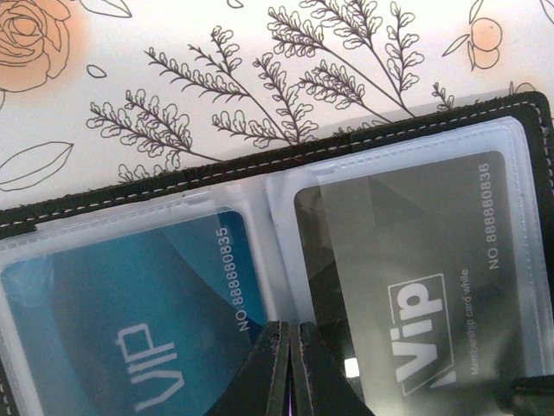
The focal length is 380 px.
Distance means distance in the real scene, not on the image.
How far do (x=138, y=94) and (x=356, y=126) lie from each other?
0.183ft

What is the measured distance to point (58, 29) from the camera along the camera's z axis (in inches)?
3.48

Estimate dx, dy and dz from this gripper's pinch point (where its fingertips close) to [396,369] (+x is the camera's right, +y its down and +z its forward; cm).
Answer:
(2.7, 0.8, 0.1)

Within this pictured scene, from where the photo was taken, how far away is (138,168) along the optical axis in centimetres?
9.4

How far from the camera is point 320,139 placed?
0.321 ft

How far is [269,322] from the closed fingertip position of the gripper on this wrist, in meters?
0.010

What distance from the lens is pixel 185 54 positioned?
9.2 centimetres

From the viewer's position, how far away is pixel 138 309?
0.292 ft

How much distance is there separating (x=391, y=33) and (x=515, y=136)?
0.140ft

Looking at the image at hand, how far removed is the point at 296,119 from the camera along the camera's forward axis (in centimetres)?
9.7

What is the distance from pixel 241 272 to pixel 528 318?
79 mm

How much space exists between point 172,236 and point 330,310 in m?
0.043

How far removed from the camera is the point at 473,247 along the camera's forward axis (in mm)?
96

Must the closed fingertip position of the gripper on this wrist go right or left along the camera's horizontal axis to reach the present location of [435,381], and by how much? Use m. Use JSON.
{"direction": "right", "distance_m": 0.038}

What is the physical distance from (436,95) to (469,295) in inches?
2.13

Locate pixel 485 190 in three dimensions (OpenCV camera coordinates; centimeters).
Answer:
(5.4, -0.5, 9.6)

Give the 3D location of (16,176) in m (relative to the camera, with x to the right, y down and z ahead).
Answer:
(-0.063, -0.008, 0.091)

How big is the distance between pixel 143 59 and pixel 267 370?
7.6 centimetres

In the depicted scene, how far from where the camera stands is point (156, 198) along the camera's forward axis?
3.60 inches

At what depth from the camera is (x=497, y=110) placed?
0.099 meters

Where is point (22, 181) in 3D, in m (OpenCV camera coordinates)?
(-0.061, -0.006, 0.091)
